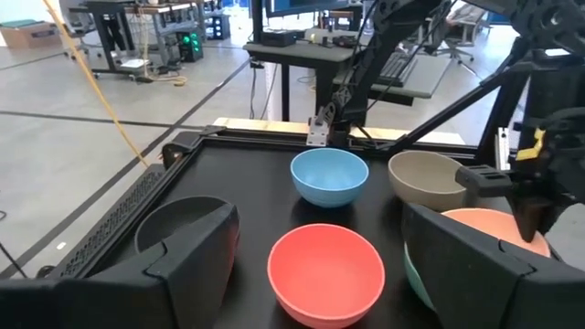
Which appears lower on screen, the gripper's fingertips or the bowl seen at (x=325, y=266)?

the bowl seen at (x=325, y=266)

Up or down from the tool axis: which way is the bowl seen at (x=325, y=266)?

down

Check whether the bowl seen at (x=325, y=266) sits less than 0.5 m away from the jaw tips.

yes

